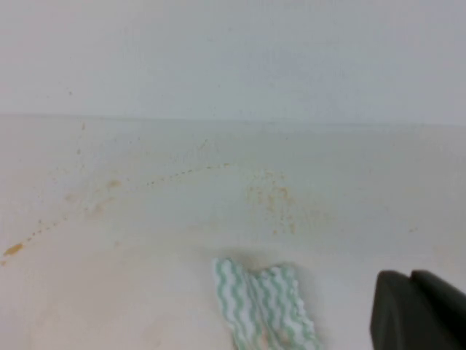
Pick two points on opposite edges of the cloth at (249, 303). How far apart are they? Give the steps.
Actual span: about 8.2 cm
Endpoints: (219, 303), (304, 303)
Span in pixels = 304 - 219 = 85 px
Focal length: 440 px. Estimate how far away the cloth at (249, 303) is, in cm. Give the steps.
Distance = focal length * actual span / span in pixels = 440 * 8.2 / 85 = 42.4 cm
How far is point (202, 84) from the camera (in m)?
0.58
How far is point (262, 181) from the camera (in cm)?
54.8
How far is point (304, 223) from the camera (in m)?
0.50
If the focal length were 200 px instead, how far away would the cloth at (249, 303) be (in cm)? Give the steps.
Distance = focal length * actual span / span in pixels = 200 * 8.2 / 85 = 19.3 cm
